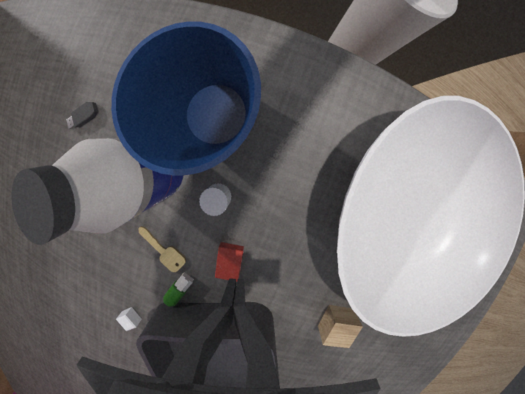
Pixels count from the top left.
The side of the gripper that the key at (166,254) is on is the left.
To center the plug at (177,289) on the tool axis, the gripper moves 2.5 inches to the left and 2.0 inches down.
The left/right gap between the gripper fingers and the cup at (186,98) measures 1.7 inches to the left.
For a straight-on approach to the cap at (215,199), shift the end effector 0.8 inches to the left and 1.5 inches up.
